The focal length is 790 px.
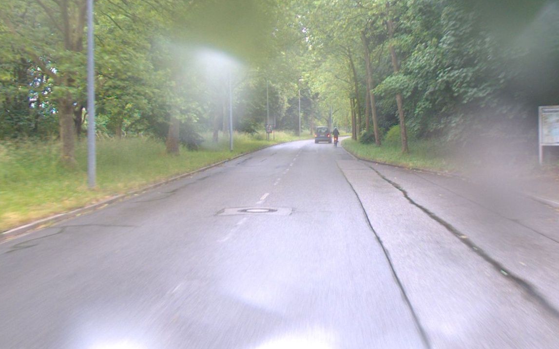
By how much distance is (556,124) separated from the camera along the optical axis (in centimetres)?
2273

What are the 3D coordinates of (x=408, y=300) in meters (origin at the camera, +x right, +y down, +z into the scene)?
(1.19, 1.10, 7.21)

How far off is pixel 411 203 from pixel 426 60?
10.1 metres

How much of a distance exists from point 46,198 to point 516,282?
10.8 meters

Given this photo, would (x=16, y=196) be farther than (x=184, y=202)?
No

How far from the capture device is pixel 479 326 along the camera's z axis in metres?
6.22

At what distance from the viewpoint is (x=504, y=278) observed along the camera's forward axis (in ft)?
27.2

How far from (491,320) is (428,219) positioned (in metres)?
7.46

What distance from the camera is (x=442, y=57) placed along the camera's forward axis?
2564 cm

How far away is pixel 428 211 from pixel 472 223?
2086 millimetres

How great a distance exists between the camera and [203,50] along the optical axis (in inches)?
1936

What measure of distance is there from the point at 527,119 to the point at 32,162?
1478cm

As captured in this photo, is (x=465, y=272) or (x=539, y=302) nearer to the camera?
(x=539, y=302)

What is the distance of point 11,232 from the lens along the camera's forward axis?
42.2ft

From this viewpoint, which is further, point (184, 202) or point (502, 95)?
point (502, 95)

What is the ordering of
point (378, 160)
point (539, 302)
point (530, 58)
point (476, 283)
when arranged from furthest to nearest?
1. point (378, 160)
2. point (530, 58)
3. point (476, 283)
4. point (539, 302)

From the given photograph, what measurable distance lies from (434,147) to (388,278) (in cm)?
2982

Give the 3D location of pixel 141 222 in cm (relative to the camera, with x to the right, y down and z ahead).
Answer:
(-237, 79, 1394)

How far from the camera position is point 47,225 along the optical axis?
558 inches

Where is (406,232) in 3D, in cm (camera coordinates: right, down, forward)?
(199, 87, 1223)

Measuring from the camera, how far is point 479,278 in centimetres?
839

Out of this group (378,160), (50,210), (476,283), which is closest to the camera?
(476,283)

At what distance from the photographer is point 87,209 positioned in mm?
16712
